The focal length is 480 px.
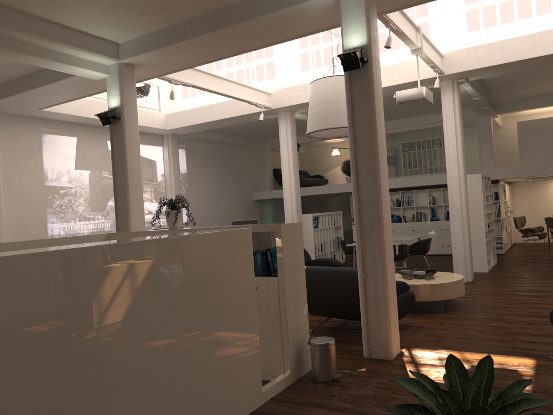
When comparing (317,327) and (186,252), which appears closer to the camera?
(186,252)

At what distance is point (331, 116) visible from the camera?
9.64 m

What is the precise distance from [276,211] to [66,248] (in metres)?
18.1

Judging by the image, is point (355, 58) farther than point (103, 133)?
No

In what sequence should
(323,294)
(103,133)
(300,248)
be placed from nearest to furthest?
(300,248) < (323,294) < (103,133)

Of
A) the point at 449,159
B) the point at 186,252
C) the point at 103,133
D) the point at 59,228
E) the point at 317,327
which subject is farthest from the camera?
the point at 103,133

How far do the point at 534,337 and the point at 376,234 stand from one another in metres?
2.88

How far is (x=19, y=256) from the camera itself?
9.77ft

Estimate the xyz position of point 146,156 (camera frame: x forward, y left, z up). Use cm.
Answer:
(1616, 438, 170)

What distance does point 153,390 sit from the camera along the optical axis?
3.85 m

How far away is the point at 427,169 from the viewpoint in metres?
18.6

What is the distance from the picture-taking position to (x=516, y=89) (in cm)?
1490

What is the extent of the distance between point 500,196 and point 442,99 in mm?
6652

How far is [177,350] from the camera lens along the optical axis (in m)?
4.11

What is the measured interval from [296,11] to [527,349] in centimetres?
573

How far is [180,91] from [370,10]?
38.1ft

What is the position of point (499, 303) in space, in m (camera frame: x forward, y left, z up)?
(9.19, -4.28, -1.85)

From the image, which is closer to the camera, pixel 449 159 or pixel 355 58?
pixel 355 58

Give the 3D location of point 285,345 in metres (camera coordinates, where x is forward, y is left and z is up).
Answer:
(5.75, -0.11, -1.65)

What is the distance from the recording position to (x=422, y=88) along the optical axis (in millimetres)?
8993

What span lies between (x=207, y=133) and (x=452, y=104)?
9672 mm

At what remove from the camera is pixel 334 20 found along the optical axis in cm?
755

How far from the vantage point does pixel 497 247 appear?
17.1m
